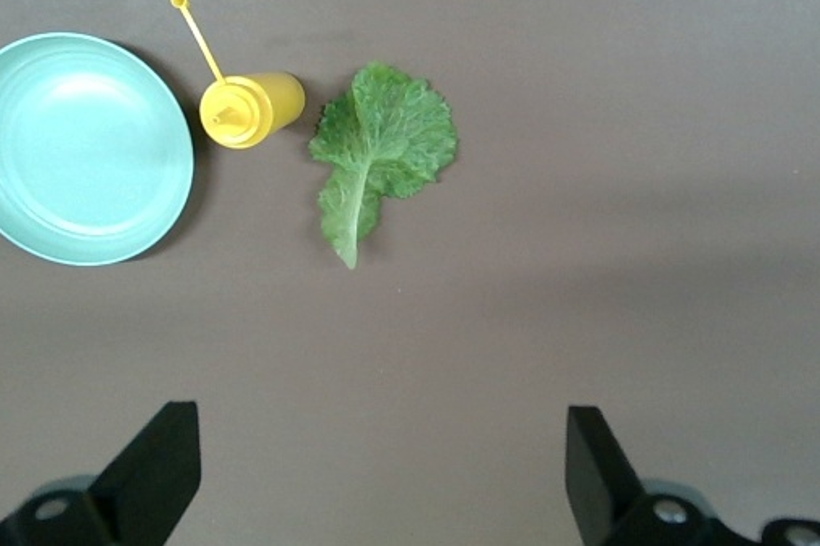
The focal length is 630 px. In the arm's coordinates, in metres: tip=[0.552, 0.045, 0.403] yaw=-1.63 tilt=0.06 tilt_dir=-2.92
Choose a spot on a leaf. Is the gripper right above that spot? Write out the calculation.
Leaf: pixel (388, 136)
Where the gripper would land: (406, 183)
Gap right in the picture ≈ -0.016 m
Gap up in the picture ≈ 0.043 m
Picture right, in the arm's axes = (cos(yaw), sin(yaw)) = (cos(-1.63), sin(-1.63)) = (-0.059, -0.998)
Picture up, in the arm's axes = (-sin(yaw), cos(yaw)) = (0.998, -0.059)
Move = gap right × picture right + gap up × picture up = -0.016 × (-0.059, -0.998) + 0.043 × (0.998, -0.059) = (0.044, 0.013) m
New position = tip + move = (0.552, 0.045) + (0.044, 0.013) = (0.596, 0.058) m
Distance to move = √(0.044² + 0.013²) = 0.046 m
Lined up (within 0.02 m)? 0.046 ≥ 0.02, so no
